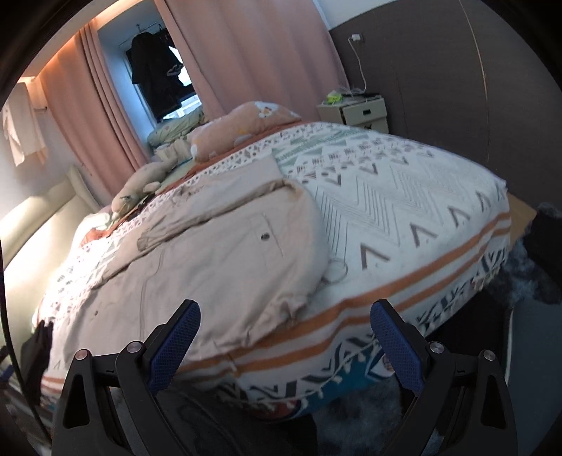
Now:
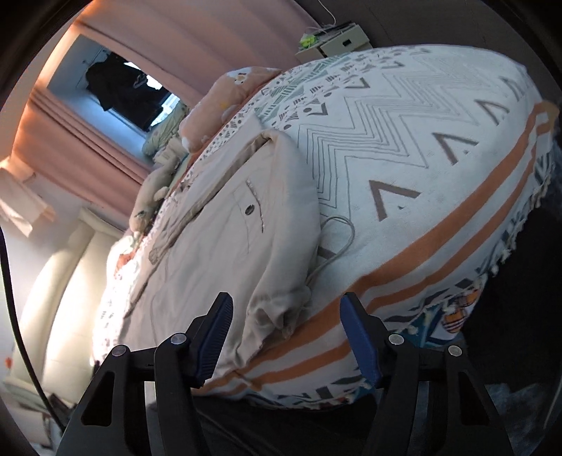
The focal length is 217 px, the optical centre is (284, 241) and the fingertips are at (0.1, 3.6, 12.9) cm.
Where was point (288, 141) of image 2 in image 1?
[312, 199]
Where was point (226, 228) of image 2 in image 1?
[241, 244]
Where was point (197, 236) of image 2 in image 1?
[207, 243]
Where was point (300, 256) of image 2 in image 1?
[314, 278]
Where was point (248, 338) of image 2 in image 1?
[264, 322]
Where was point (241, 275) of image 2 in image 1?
[262, 281]
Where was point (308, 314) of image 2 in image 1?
[305, 316]
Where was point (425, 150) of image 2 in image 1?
[401, 234]
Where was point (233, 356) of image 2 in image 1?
[244, 335]
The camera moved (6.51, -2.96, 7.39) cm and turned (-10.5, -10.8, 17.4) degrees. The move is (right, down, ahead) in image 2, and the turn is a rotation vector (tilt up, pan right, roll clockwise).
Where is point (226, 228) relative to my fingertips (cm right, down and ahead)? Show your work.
In image 1: (241, 244)
Lens distortion: small
Without the rotation = (241, 244) rotated by (10.5, 10.8, -17.4) degrees = (279, 211)
Shift in x = 279 - 226 = 53 px
Pixels from centre = 279 - 284 = -5 px
Depth = (focal length * move right - pixels from centre * move ahead) / shift = (217 * 6.51 - (-5) * 7.39) / 53 = (1412.67 - (-36.95)) / 53 = 1449.62 / 53 = 27.4 cm
Right of the camera ~ -7.5 cm
Down from the camera ~ -1.8 cm
From the fingertips = (right, down, depth) - fingertips = (-7.5, -1.8, 27.4) - (0.1, 3.6, 12.9) = (-7.6, -5.4, 14.5) cm
Between the fingers? no
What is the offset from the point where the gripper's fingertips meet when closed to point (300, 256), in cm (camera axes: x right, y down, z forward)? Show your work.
In image 1: (314, 278)
Lens distortion: small
Without the rotation = (314, 278) rotated by (10.5, 10.8, -17.4) degrees = (360, 222)
Shift in x = 360 - 300 = 60 px
Pixels from centre = 360 - 284 = 76 px
Depth = (focal length * move right - pixels from centre * move ahead) / shift = (217 * 6.51 - 76 * 7.39) / 60 = (1412.67 - 561.64) / 60 = 851.03 / 60 = 14.2 cm
Right of the camera = (x - centre x) * depth / focal length = (300 - 284) * 14.2 / 217 = 1.0 cm
Down from the camera = (y - centre y) * depth / focal length = (256 - 241) * 14.2 / 217 = 1.0 cm
From the fingertips = (right, down, depth) - fingertips = (1.0, 1.0, 14.2) - (0.1, 3.6, 12.9) = (0.9, -2.6, 1.3) cm
Between the fingers? no
